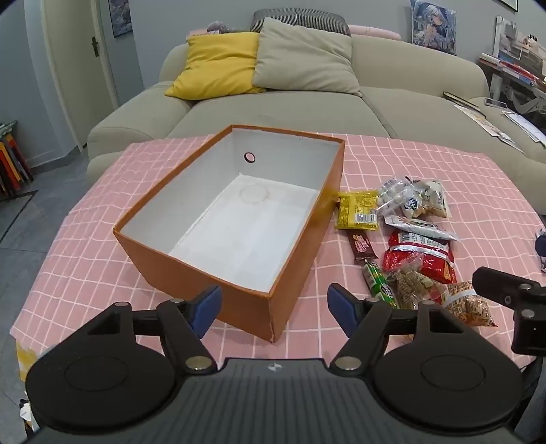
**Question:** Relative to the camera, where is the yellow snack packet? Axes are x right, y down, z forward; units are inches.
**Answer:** (5.1, -1.3, 15.1)

